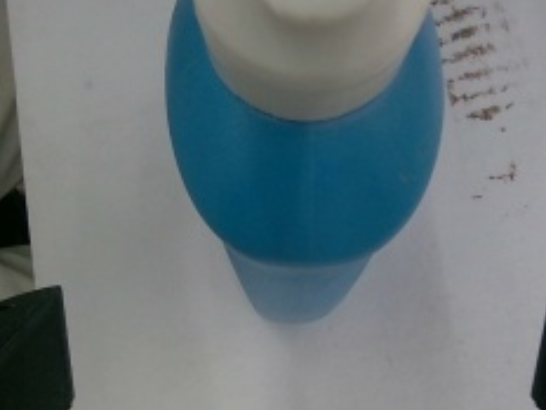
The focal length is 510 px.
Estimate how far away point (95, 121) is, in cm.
27.1
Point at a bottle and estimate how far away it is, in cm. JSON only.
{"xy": [304, 90], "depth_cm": 6.9}
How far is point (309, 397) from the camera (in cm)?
24.4
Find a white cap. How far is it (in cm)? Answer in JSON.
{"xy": [307, 50], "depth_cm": 6.2}
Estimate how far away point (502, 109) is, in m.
0.260
